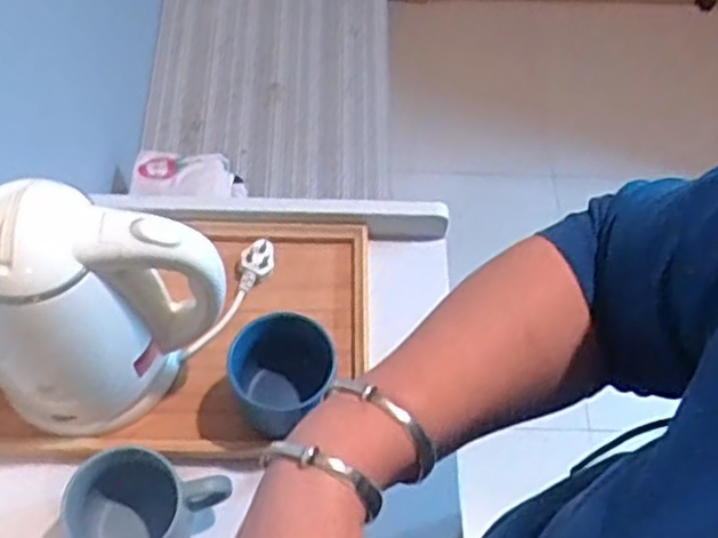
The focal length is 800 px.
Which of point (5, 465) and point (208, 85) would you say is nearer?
point (5, 465)

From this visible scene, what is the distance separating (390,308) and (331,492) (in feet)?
1.51

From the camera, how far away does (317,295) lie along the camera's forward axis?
27.61 inches

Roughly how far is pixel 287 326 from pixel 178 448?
0.419 ft

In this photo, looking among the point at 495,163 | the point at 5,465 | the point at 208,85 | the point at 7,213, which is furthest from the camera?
the point at 495,163

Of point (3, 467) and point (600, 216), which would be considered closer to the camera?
point (600, 216)

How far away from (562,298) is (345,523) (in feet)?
0.49

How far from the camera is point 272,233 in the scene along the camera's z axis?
2.347 ft

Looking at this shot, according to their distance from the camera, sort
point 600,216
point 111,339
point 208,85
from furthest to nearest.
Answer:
point 208,85 > point 111,339 > point 600,216

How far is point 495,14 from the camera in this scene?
152.8 centimetres

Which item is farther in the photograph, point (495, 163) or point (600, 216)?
point (495, 163)

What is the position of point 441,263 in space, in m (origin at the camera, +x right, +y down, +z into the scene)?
(0.076, -0.005, 0.749)

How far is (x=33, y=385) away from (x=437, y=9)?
4.087ft

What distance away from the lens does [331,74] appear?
1.16 m

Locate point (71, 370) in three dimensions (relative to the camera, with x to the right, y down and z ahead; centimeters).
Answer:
(-20.0, 7.1, 55.5)

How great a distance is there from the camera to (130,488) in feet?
1.99

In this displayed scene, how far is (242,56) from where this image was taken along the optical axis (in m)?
1.16

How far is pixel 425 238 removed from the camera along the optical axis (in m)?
0.72

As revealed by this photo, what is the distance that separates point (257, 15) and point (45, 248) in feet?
2.50

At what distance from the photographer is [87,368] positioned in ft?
1.84

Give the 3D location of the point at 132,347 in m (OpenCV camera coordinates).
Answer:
(-0.163, 0.057, 0.579)

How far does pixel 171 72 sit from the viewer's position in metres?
1.14

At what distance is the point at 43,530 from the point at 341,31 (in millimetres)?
787
